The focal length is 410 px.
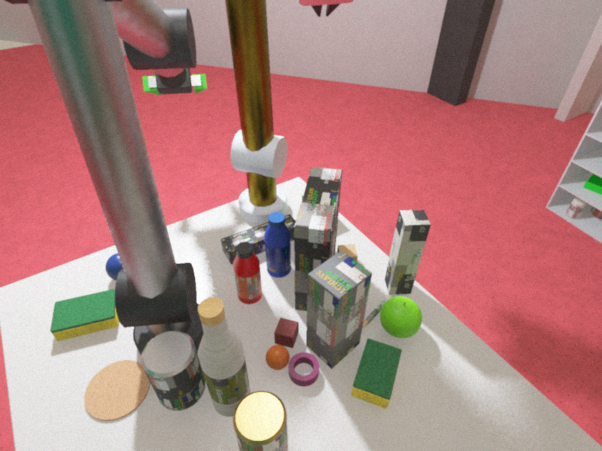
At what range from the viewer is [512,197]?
223.2 centimetres

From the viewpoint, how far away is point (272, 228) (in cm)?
74.9

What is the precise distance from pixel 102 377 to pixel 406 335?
0.503 metres

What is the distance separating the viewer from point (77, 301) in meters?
0.736

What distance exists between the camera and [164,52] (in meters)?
0.650

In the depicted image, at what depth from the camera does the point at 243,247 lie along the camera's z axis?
0.704m

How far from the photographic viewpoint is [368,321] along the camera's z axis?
73.2 cm

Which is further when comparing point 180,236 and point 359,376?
point 180,236

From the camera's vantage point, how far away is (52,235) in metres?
1.986

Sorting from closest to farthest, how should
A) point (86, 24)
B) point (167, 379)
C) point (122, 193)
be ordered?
point (86, 24) < point (122, 193) < point (167, 379)

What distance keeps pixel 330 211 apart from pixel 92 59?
382mm

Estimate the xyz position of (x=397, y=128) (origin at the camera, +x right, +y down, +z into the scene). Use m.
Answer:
(0.667, -0.667, 2.803)

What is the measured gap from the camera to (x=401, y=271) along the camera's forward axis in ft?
2.444

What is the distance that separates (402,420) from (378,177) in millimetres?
1876

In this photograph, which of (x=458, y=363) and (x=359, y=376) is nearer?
(x=359, y=376)

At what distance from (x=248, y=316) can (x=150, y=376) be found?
0.226 metres

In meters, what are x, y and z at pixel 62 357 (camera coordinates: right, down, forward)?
(-0.402, 0.223, 0.687)
